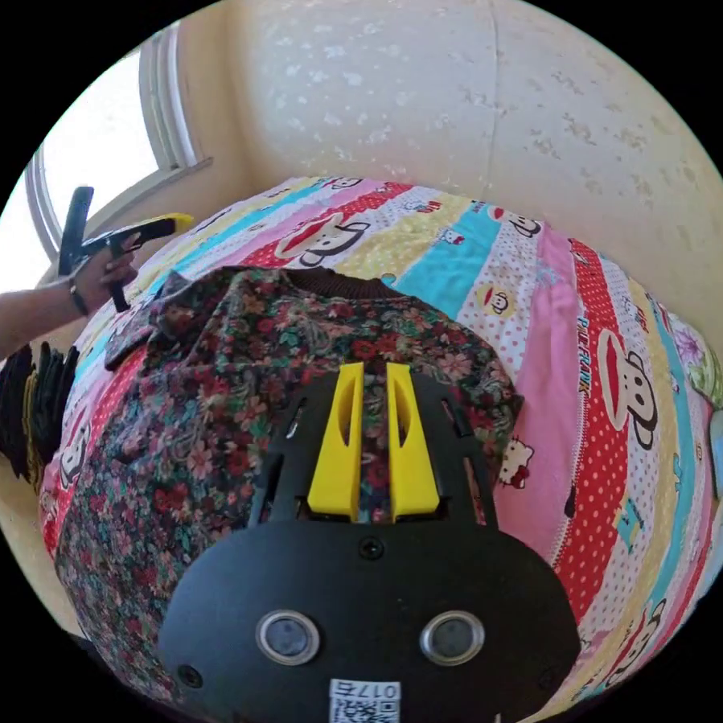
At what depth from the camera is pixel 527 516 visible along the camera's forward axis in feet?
0.456

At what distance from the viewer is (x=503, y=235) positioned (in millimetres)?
419

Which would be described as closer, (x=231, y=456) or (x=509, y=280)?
(x=231, y=456)

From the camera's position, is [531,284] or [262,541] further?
[531,284]

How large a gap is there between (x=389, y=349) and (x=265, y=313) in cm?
18.0

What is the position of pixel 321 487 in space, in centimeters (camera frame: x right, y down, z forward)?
(-1.3, 3.9, 6.2)

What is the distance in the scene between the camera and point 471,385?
206mm

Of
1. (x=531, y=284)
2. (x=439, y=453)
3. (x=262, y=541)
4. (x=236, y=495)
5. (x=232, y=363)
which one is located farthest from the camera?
(x=531, y=284)

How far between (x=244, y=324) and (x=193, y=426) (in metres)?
0.143

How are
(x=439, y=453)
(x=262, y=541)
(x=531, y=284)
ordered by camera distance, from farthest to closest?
(x=531, y=284), (x=439, y=453), (x=262, y=541)

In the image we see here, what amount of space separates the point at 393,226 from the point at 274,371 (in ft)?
1.333

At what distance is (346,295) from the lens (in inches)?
11.58

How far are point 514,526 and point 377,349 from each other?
0.736 feet

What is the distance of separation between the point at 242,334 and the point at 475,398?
27.2 cm

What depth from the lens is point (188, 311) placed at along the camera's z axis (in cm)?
26.6

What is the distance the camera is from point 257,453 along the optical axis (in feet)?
0.591

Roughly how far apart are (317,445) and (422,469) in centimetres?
3.7

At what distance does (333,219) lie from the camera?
468mm

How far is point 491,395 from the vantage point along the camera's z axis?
19.1 cm

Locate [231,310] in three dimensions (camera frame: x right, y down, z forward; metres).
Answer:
(-0.171, -0.068, 0.266)

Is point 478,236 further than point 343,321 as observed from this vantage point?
Yes

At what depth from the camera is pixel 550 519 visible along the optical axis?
13.1 cm

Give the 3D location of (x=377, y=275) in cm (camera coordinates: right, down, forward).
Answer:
(2.4, -13.7, 34.3)
